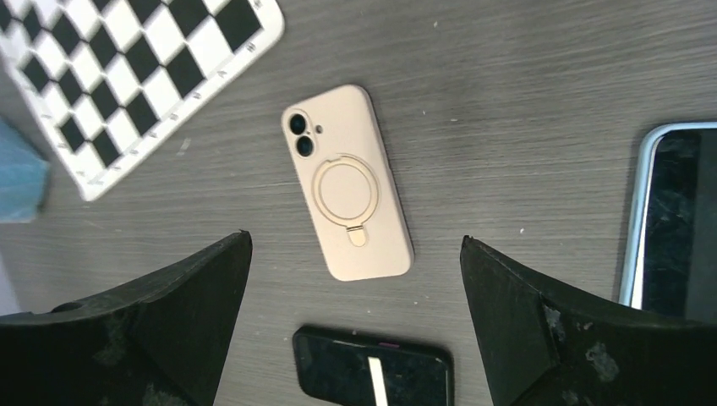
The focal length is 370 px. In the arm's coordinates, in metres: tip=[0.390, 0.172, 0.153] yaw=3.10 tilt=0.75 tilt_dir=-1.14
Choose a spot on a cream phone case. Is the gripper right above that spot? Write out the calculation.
Cream phone case: pixel (342, 171)
Spot straight below the gripper: (429, 188)
Error right in the image ≈ -0.065 m
Error up in the image ≈ 0.010 m
Image right, in the arm's axes = (cos(yaw), sin(yaw)) = (cos(3.10), sin(3.10)) = (-0.999, 0.042)
Image up, in the arm's axes = (-sin(yaw), cos(yaw)) = (-0.042, -0.999)
Move = error right * image right + error up * image up = -0.065 * (-0.999, 0.042) + 0.010 * (-0.042, -0.999) = (0.065, -0.013) m
Target = tip + move = (0.390, 0.172) + (0.065, -0.013) = (0.455, 0.159) m
Length of the move = sqrt(0.065^2 + (-0.013)^2) = 0.066 m
Lined up (within 0.02 m)? 0.066 >= 0.02, so no
